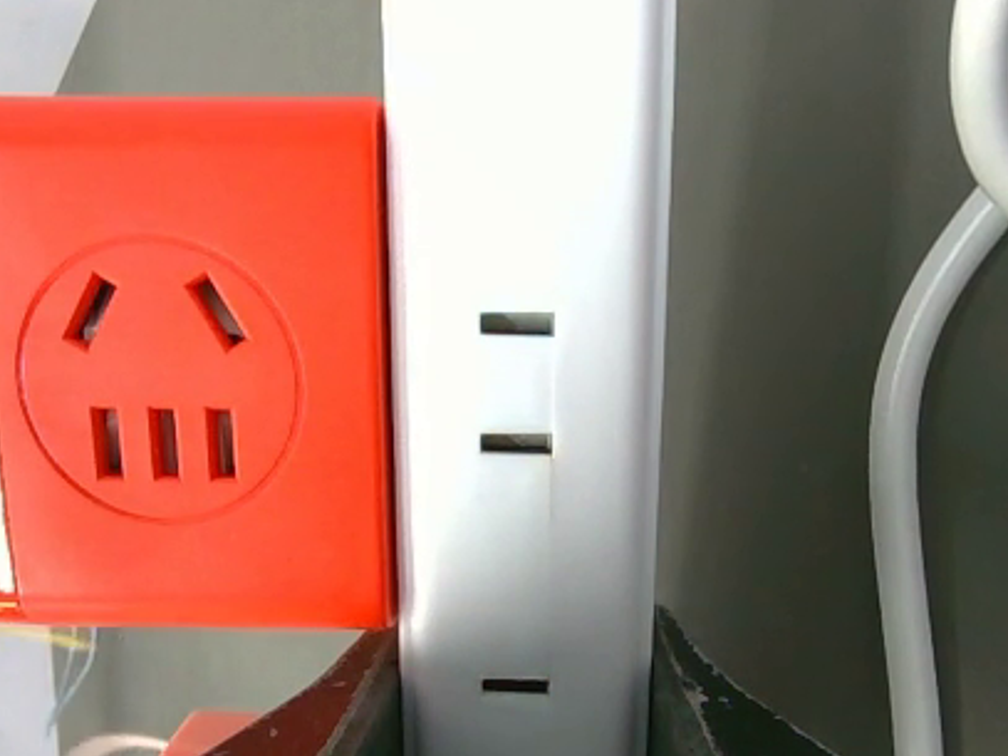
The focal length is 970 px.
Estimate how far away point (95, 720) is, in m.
0.68
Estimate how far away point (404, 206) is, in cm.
10.0
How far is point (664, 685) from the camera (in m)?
0.12
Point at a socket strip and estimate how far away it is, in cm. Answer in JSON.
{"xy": [531, 6], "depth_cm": 9.5}
